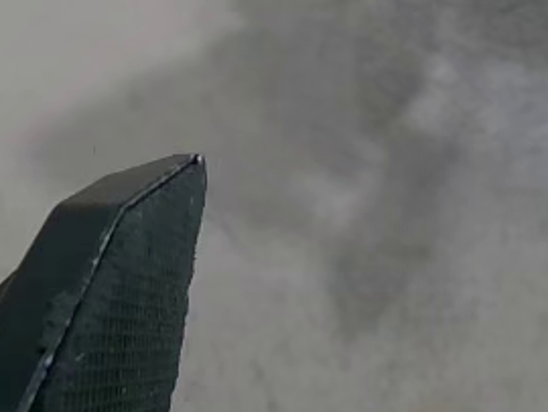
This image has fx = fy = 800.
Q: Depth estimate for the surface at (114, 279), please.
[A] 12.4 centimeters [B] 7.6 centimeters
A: B
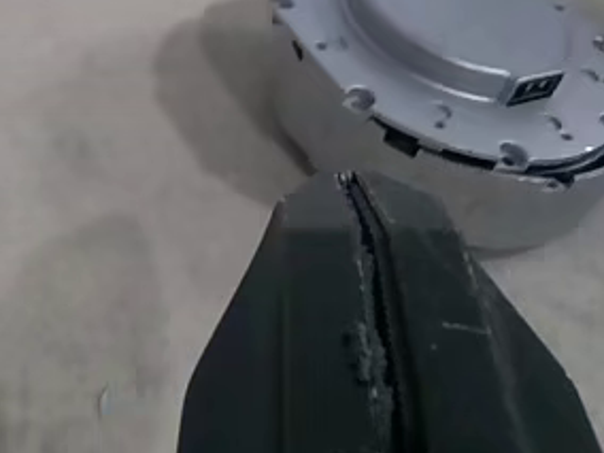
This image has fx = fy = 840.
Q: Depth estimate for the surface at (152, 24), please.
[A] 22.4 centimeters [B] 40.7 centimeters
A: A
